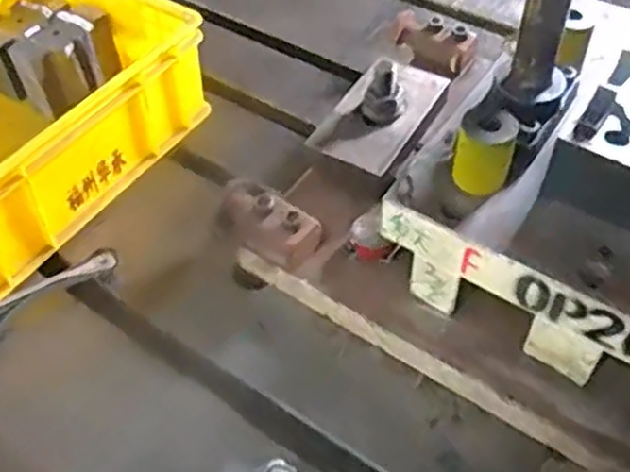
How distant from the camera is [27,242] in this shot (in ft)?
2.289

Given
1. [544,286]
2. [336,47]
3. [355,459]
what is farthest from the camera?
[336,47]

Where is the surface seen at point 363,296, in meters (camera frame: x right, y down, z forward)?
(0.040, 0.050, 0.633)

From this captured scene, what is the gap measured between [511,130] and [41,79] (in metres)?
0.510

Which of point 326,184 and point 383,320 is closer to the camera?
point 383,320

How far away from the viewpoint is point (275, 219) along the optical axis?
62.7cm

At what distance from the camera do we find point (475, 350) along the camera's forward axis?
59.5 centimetres

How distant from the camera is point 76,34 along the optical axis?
77.6cm

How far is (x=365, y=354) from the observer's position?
2.060 feet

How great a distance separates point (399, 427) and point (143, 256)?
275 millimetres

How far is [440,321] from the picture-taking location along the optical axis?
0.611 metres

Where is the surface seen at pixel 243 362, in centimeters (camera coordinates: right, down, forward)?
(-6.2, 10.6, 64.6)

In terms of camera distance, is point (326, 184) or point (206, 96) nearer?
point (326, 184)

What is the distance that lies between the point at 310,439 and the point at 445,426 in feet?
0.342

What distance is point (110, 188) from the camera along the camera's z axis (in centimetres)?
73.9

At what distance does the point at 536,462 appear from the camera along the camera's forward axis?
55.0 centimetres

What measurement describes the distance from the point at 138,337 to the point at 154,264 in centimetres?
7.6

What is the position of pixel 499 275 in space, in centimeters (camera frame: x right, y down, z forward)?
(13.3, 2.7, 53.9)

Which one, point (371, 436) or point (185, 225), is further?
point (185, 225)

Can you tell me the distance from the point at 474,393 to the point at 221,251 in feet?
0.831

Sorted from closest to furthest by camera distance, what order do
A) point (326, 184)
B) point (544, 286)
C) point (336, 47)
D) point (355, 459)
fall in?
point (544, 286) → point (355, 459) → point (326, 184) → point (336, 47)

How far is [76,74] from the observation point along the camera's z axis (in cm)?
80.0

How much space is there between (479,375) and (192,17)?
0.432m
